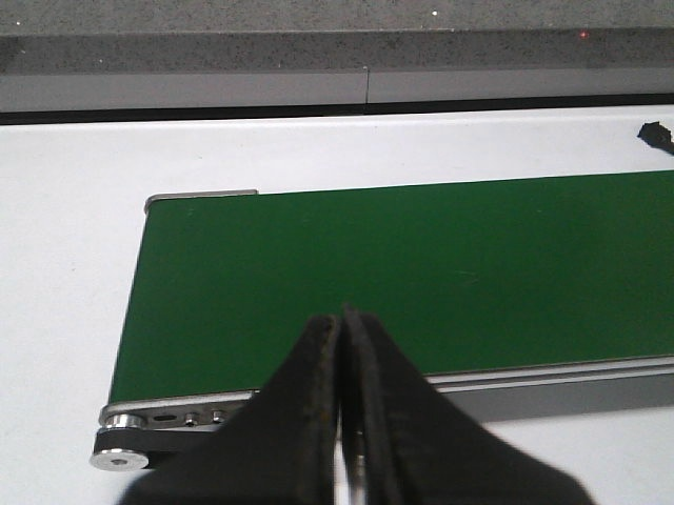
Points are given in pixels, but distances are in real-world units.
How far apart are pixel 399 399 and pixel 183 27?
0.479m

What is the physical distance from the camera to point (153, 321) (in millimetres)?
305

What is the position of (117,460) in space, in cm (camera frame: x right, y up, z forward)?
(-11.1, -11.7, 26.3)

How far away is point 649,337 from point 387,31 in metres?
0.338

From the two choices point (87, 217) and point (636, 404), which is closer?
point (636, 404)

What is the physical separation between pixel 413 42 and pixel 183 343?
355mm

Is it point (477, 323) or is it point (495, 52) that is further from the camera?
point (495, 52)

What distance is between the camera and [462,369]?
285 millimetres

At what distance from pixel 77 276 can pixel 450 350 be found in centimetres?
29.2

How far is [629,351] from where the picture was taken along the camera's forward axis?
0.965 feet

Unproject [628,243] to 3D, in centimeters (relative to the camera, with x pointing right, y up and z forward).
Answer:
(19.5, -1.0, 34.9)

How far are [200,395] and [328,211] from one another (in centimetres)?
15.1

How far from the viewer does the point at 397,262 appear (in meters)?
0.336

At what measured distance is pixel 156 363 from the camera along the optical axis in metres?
0.287

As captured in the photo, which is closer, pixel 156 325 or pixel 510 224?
pixel 156 325

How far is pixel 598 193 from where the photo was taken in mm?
381

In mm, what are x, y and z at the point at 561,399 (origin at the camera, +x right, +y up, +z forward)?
(145, -110, 337)

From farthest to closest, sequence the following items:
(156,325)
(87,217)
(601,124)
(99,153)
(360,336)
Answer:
(601,124) → (99,153) → (87,217) → (156,325) → (360,336)

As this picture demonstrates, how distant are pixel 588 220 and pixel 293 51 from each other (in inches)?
11.95

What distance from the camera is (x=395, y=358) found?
96 millimetres

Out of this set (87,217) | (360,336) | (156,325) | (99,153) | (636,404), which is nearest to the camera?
(360,336)

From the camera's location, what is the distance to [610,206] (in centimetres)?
37.2

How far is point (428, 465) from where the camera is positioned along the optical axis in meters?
0.062
